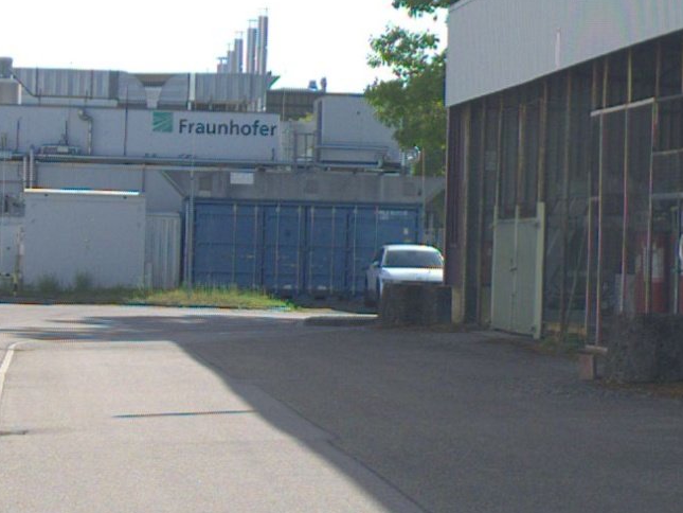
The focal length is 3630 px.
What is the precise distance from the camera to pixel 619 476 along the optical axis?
23.0m

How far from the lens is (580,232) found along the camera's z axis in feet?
180

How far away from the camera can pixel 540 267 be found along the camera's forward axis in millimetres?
58503

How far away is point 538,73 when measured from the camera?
2238 inches

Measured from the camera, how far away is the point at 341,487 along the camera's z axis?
22004 millimetres

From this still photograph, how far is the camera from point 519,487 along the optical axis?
22.1 m

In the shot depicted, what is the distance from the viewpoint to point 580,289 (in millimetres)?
54521

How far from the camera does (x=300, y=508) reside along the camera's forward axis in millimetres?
20346

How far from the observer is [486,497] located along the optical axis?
69.3 ft
